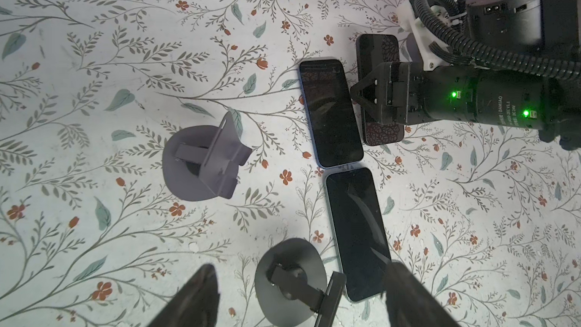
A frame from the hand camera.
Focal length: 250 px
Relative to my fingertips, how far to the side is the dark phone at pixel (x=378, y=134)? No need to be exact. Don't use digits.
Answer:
right by eleven centimetres
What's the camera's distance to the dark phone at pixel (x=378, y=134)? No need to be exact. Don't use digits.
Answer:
thirty-seven centimetres
